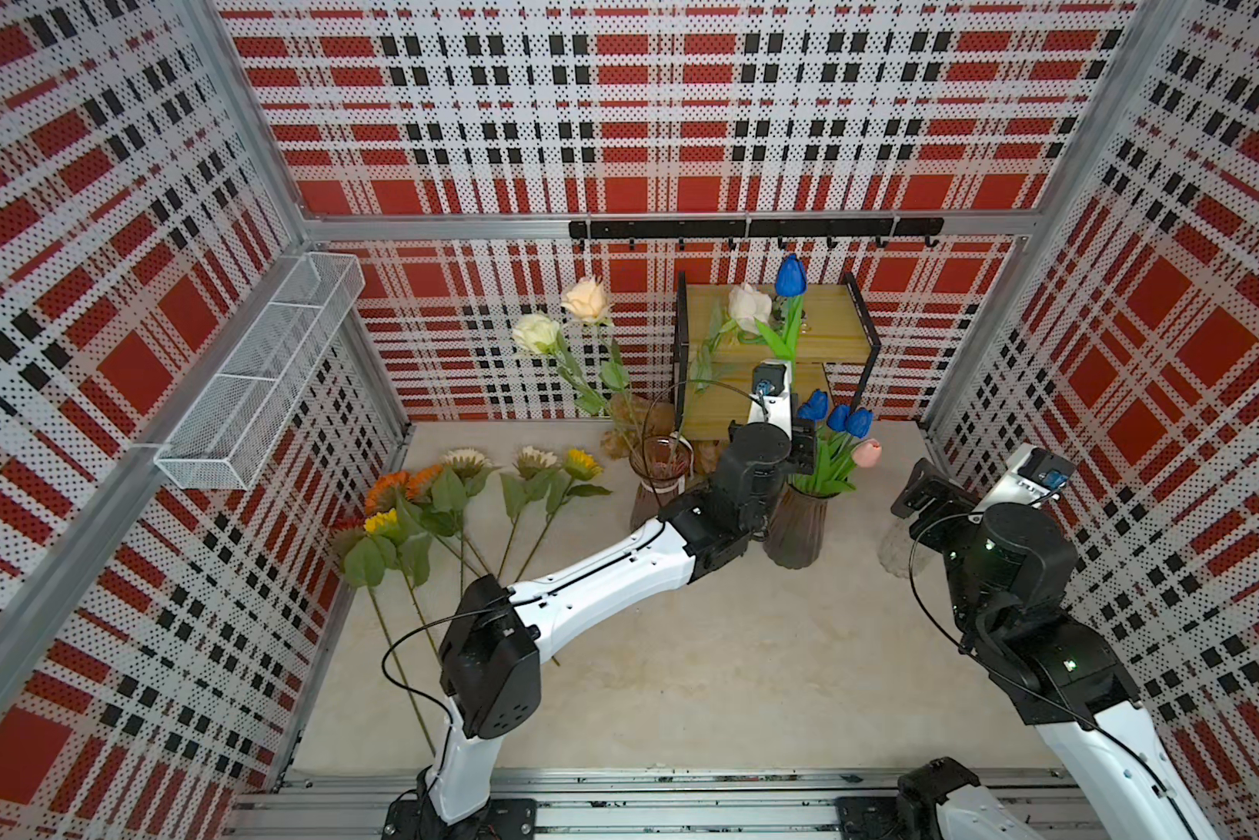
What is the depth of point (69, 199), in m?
0.563
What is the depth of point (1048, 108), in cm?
81.1
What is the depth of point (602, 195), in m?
0.896
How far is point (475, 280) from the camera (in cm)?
101.4
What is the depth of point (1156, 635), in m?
0.743
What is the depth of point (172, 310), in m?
0.673
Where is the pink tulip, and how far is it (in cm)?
(866, 454), 76.9 cm
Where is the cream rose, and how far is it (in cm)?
(589, 299), 78.0 cm
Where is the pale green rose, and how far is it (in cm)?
(536, 332), 80.1 cm
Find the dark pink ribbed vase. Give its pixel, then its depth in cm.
(798, 546), 96.1 cm
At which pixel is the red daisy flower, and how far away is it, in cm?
(343, 532), 100.8 cm
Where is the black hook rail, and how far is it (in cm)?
(880, 229), 90.6 cm
